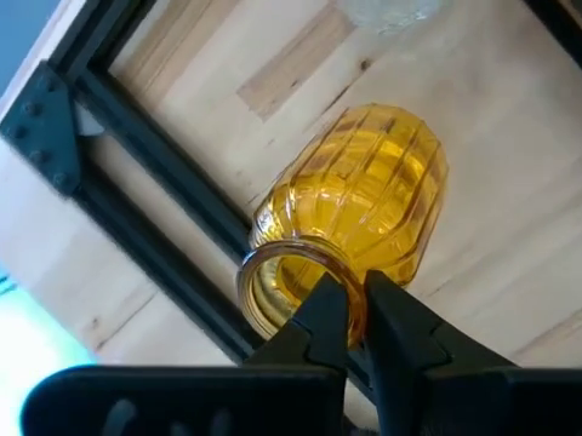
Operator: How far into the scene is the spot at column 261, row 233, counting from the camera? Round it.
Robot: 12 centimeters
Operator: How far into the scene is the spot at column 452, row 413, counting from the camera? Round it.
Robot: 5 centimeters
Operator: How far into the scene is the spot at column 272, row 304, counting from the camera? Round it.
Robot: 12 centimeters
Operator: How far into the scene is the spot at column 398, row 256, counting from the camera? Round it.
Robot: 12 centimeters
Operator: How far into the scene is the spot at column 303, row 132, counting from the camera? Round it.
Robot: 23 centimeters
